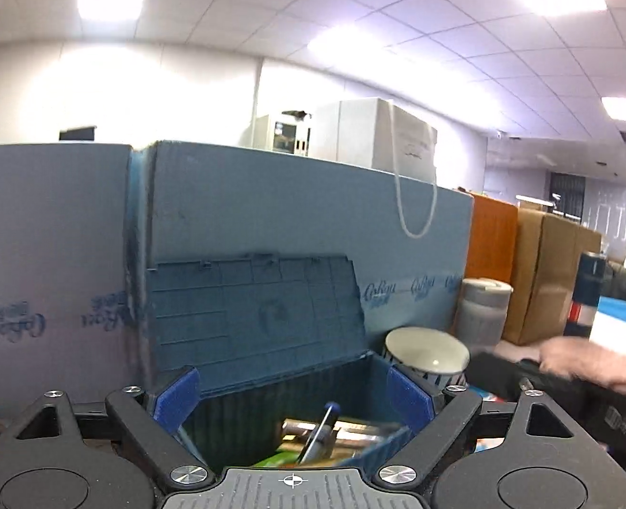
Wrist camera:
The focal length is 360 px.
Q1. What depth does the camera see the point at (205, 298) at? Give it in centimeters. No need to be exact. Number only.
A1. 26

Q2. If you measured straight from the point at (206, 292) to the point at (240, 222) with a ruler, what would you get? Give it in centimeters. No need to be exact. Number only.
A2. 6

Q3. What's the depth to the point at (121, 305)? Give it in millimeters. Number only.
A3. 260

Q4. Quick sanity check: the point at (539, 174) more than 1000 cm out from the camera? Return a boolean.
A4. false

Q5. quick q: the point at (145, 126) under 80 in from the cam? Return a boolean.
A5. false

